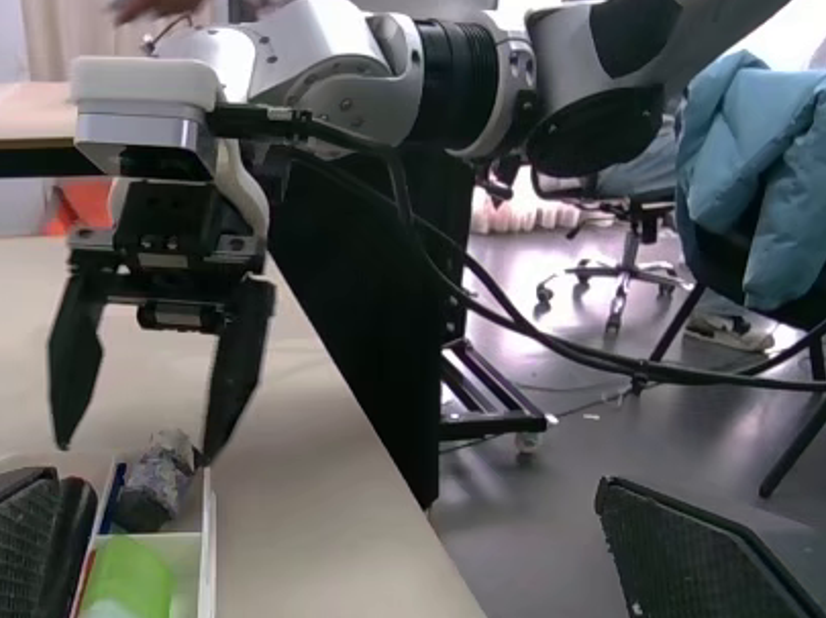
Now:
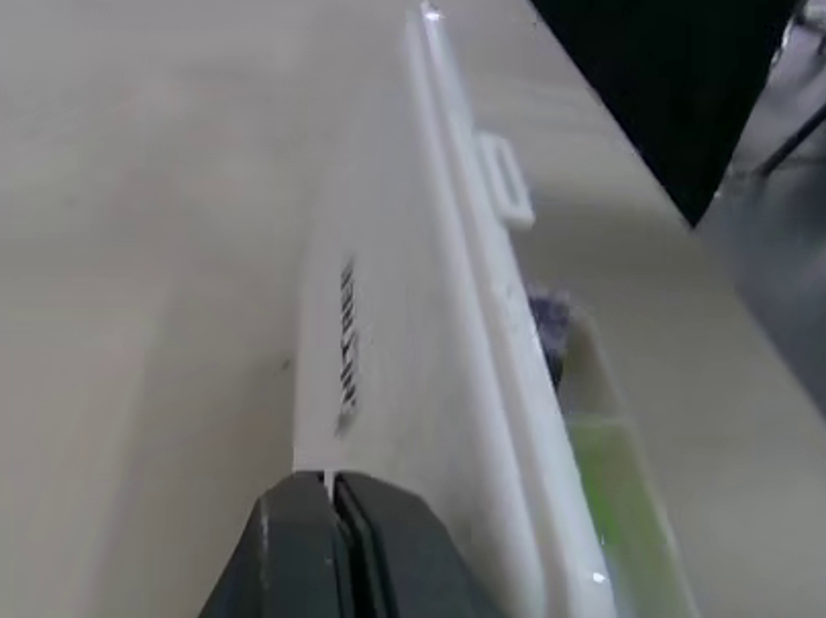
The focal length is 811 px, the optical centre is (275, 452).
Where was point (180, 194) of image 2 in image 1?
out of view
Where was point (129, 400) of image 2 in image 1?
out of view
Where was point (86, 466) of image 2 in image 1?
out of view
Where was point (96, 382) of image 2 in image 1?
out of view
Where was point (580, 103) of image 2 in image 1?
[302, 327]
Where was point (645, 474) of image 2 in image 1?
[230, 567]
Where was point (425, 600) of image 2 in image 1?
on the gripper
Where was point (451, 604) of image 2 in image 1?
on the gripper
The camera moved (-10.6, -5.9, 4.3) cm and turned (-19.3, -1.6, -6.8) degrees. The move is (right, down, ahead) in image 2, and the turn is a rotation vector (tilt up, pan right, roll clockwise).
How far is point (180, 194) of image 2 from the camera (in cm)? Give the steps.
In image 1: out of view, so can't triangulate
Estimated depth ≈ 30.8 cm
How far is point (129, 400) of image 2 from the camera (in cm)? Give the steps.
In image 1: out of view, so can't triangulate
Estimated depth ≈ 22.9 cm
